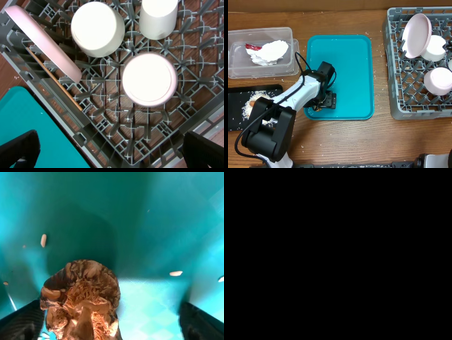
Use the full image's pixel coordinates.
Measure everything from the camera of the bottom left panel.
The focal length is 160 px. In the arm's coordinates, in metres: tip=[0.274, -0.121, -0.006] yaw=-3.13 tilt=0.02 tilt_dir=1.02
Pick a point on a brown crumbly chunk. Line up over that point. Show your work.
Brown crumbly chunk: at (81, 298)
Going straight down, the gripper lands at: (111, 308)
Gap right in the picture ~ -0.013 m
Gap up in the picture ~ 0.021 m
Picture right, in the arm's axes = (cos(yaw), sin(yaw)) = (cos(-3.13), sin(-3.13)) = (-1.000, -0.012)
Picture up, in the arm's axes = (-sin(yaw), cos(yaw)) = (0.012, -1.000)
Move = gap right * picture right + gap up * picture up = -0.013 * (-1.000, -0.012) + 0.021 * (0.012, -1.000) = (0.013, -0.021) m
New position = tip + move = (0.274, -0.121) + (0.013, -0.021) = (0.287, -0.142) m
Length of the move = sqrt(0.013**2 + (-0.021)**2) = 0.025 m
Lined up before moving (within 0.02 m)? 0.025 >= 0.02, so no
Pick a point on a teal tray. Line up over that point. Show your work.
Teal tray: at (177, 206)
Going straight down, the gripper lands at: (111, 308)
Gap right in the picture ~ 0.028 m
Gap up in the picture ~ 0.060 m
Picture right, in the arm's axes = (cos(yaw), sin(yaw)) = (cos(-3.13), sin(-3.13)) = (-1.000, -0.012)
Picture up, in the arm's axes = (-sin(yaw), cos(yaw)) = (0.012, -1.000)
Move = gap right * picture right + gap up * picture up = 0.028 * (-1.000, -0.012) + 0.060 * (0.012, -1.000) = (-0.027, -0.060) m
New position = tip + move = (0.274, -0.121) + (-0.027, -0.060) = (0.247, -0.181) m
Length of the move = sqrt((-0.027)**2 + (-0.060)**2) = 0.066 m
Lined up before moving (within 0.02 m)? 0.066 >= 0.02, so no
